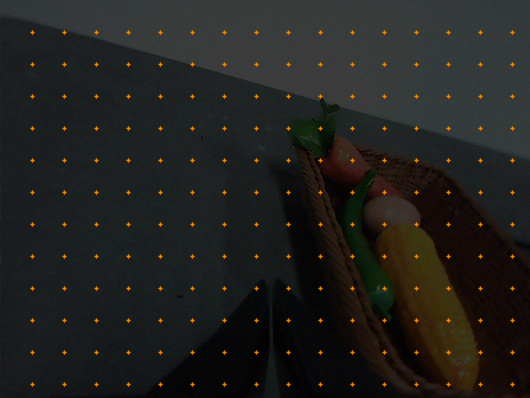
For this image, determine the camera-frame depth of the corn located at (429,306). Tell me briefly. I'd say 26 cm.
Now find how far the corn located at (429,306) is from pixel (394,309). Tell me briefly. Just about 3 cm.
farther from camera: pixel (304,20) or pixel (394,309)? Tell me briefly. I think pixel (304,20).
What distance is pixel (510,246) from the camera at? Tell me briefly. It's 34 cm away.
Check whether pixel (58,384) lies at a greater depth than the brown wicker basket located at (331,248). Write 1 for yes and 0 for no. 0
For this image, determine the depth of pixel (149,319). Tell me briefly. 25 cm, roughly.
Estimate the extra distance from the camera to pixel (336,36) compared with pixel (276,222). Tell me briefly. That's about 32 cm.
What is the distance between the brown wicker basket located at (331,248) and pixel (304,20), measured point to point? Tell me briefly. roughly 55 cm
